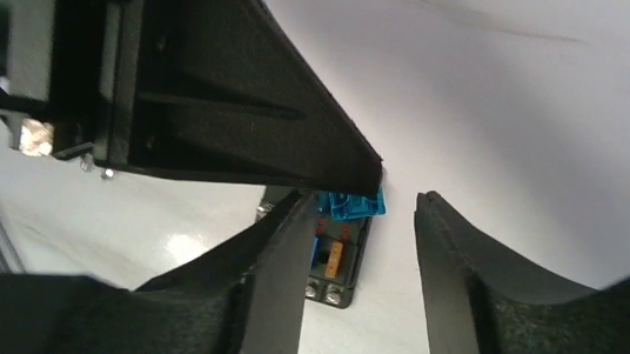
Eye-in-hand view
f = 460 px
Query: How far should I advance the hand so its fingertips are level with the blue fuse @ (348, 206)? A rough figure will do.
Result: Around 2 inches forward.
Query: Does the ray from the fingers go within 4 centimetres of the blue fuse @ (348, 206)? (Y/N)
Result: N
